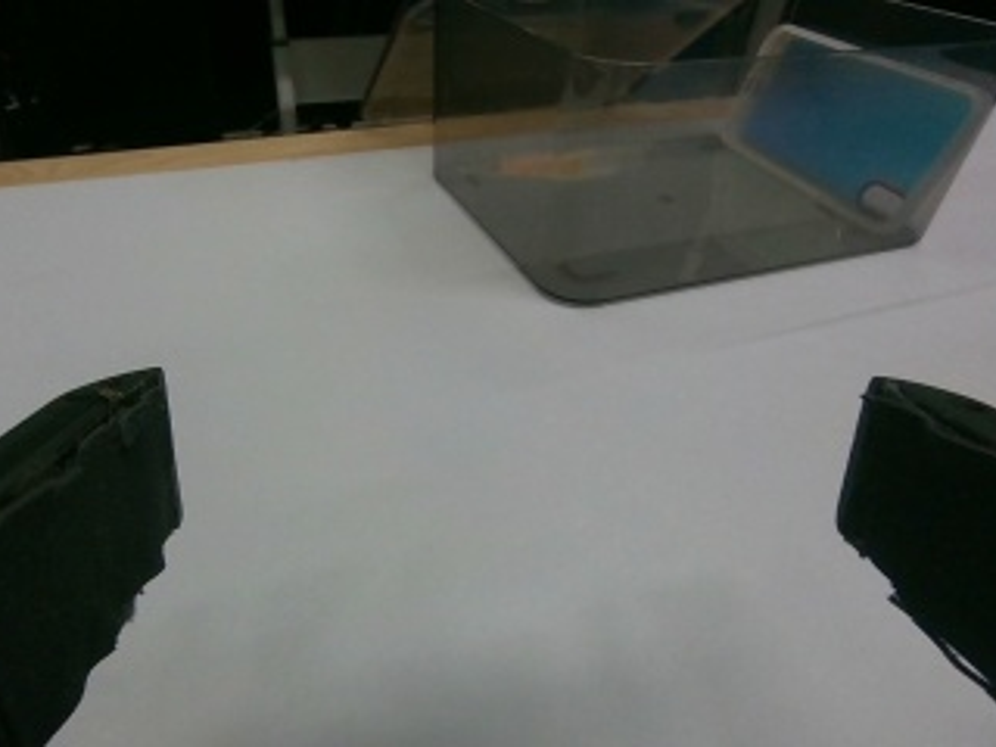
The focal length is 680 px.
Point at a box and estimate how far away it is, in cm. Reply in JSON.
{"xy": [689, 141], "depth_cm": 25.3}
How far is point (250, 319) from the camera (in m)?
0.274
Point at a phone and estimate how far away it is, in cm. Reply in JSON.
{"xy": [854, 122], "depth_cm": 27.8}
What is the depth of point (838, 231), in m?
0.317
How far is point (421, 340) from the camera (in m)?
0.266
